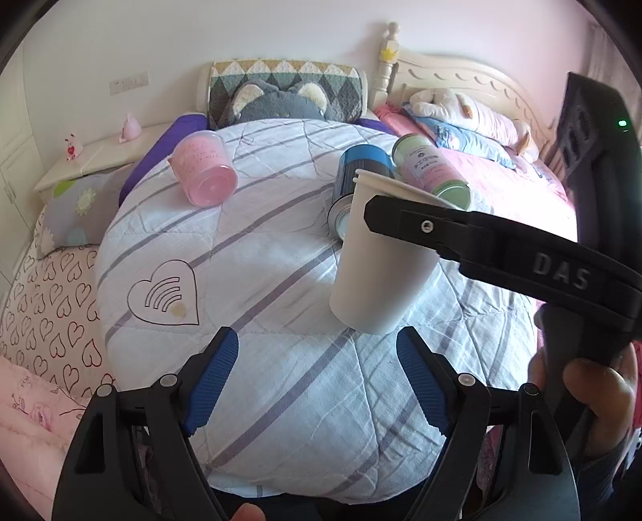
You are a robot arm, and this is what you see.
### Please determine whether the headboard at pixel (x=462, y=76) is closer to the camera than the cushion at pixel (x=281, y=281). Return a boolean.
false

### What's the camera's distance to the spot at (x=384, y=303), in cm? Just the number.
14.2

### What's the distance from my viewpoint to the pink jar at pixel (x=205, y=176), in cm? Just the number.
21.0

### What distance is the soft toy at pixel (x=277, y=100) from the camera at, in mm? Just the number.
763

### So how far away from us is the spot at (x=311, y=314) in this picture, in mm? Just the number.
177

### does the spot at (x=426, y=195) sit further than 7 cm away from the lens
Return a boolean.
true

